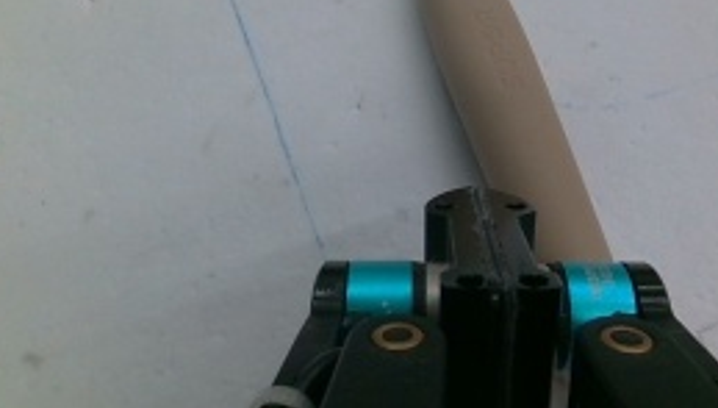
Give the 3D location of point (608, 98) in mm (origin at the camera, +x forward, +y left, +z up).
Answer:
(149, -64, 27)

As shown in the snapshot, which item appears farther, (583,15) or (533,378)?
(583,15)

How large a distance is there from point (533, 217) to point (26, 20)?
0.440ft

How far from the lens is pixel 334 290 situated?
84 mm

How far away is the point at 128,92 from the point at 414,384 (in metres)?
0.114

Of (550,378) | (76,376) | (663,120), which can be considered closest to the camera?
(550,378)

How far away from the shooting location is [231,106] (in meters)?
0.147

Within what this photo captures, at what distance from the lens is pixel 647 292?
7.8cm

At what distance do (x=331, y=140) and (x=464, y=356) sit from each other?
0.254 ft

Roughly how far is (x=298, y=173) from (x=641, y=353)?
0.091 meters

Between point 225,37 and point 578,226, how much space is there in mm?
98

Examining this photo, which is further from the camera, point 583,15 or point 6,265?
point 583,15

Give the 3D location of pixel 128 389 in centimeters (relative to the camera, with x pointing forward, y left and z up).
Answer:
(12.3, 4.5, -3.7)

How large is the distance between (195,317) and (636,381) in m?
0.092

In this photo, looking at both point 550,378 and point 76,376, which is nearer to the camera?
point 550,378

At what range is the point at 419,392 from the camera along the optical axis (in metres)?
0.061

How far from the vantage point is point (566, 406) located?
7.9 cm

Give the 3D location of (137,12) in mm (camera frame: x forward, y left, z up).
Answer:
(157, 55, 48)

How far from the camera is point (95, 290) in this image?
131 millimetres

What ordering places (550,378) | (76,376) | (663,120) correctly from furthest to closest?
(663,120) > (76,376) > (550,378)

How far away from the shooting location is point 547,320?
0.075 m

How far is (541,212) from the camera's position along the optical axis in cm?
11.5

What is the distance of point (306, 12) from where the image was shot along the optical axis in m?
0.158
